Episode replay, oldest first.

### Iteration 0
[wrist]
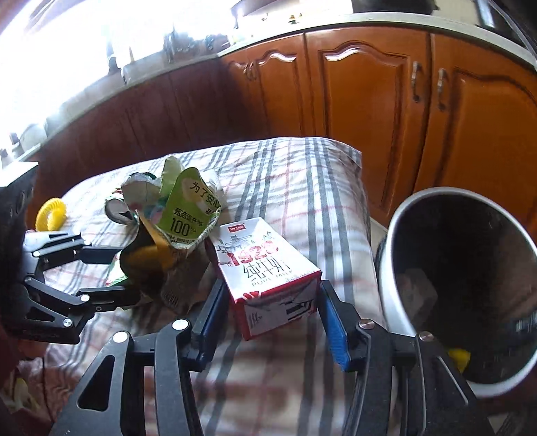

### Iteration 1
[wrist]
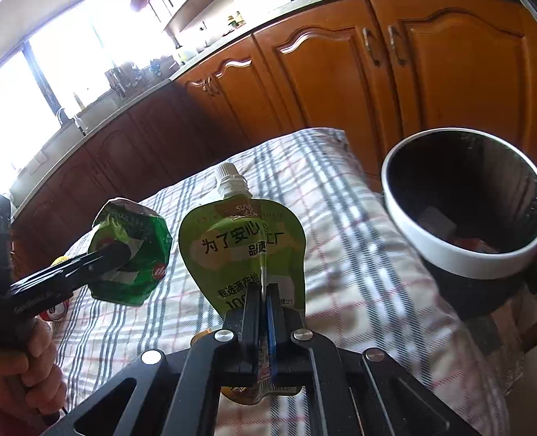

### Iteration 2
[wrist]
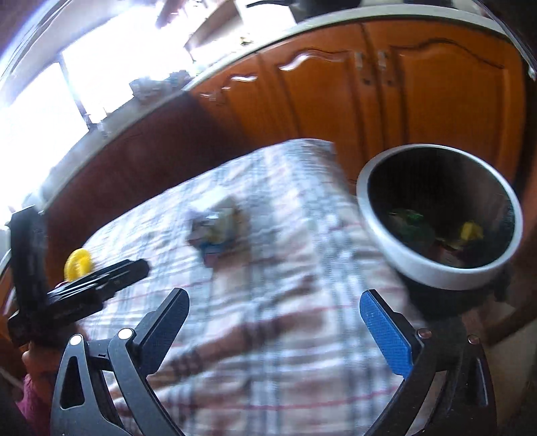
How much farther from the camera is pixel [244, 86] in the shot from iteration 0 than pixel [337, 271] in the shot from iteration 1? 895mm
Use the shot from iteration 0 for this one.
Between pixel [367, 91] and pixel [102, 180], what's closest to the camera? pixel [102, 180]
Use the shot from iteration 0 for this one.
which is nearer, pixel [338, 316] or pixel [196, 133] pixel [338, 316]
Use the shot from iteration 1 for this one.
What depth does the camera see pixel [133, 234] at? 167mm
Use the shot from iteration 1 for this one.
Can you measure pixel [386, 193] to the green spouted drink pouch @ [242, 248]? 153mm
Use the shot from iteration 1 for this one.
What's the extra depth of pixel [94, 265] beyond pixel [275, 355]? 66mm
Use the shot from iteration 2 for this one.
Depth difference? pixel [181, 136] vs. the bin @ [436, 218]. 1073mm
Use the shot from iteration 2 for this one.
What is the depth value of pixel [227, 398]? 123mm
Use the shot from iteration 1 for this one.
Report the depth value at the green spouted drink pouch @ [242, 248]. 122mm
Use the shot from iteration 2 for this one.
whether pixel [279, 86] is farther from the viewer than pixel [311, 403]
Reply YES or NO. YES
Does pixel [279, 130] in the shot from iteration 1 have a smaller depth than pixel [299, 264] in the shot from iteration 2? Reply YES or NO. NO
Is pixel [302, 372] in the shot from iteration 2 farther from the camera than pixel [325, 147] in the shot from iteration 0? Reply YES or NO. NO
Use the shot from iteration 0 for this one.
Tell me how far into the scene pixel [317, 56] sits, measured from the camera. 572mm
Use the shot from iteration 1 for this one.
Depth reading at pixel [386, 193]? 201mm
